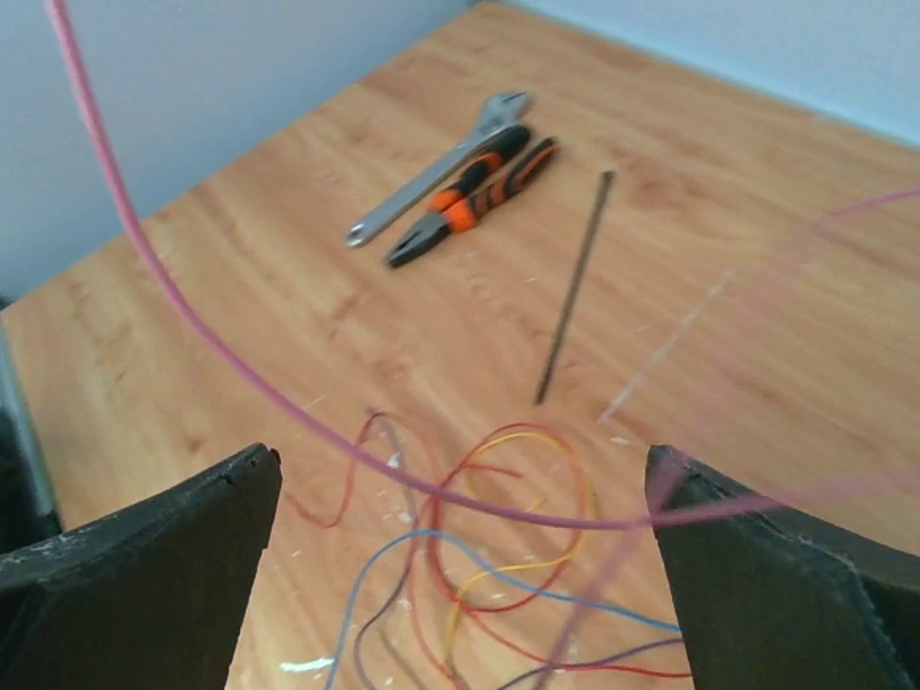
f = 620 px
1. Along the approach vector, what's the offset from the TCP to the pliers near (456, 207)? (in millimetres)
About 390 millimetres.
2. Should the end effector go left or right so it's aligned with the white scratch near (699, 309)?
Right.
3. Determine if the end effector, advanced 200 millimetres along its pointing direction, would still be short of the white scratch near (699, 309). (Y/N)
Y.
